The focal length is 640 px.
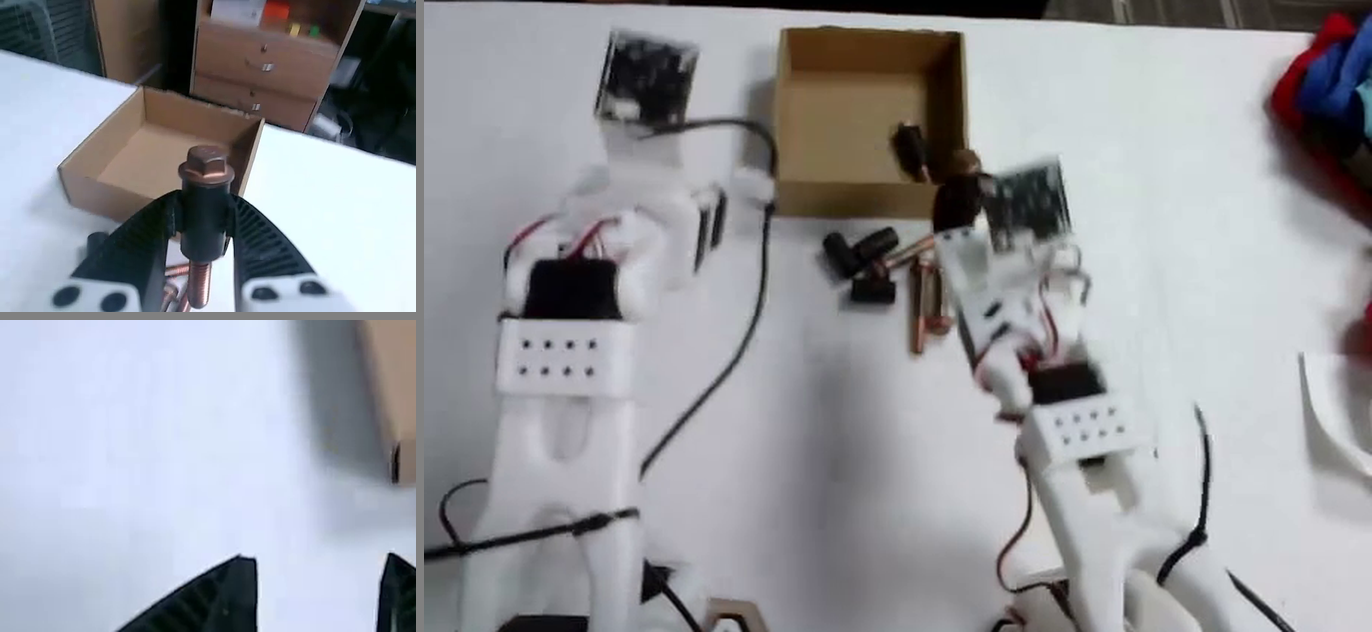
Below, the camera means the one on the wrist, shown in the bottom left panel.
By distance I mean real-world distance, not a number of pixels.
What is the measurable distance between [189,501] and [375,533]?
89 mm

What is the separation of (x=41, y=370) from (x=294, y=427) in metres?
0.15

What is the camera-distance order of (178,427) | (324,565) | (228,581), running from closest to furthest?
(228,581)
(324,565)
(178,427)

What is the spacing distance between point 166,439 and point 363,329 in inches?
4.34

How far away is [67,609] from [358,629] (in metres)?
0.13

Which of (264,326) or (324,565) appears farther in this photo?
(264,326)

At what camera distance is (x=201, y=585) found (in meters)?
0.13

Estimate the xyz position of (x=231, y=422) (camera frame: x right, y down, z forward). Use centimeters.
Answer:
(1.2, -2.7, 32.0)

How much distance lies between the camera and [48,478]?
330 mm

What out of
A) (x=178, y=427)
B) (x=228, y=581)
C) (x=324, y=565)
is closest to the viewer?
(x=228, y=581)

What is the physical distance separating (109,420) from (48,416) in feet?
0.12

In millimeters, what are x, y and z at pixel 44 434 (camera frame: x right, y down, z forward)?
(-84, -21, 346)

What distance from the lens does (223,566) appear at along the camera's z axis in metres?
0.13

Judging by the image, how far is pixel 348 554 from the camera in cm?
27.3

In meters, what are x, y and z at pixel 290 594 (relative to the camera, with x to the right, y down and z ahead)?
(0.035, 0.051, 0.272)

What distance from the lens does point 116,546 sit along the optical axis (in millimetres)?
302

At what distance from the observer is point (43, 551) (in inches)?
12.25

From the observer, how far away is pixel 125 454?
1.067ft

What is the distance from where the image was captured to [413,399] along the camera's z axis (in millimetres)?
304

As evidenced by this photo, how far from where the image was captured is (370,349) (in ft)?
0.89

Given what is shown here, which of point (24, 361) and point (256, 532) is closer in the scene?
point (256, 532)

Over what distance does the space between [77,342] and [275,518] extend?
0.544ft
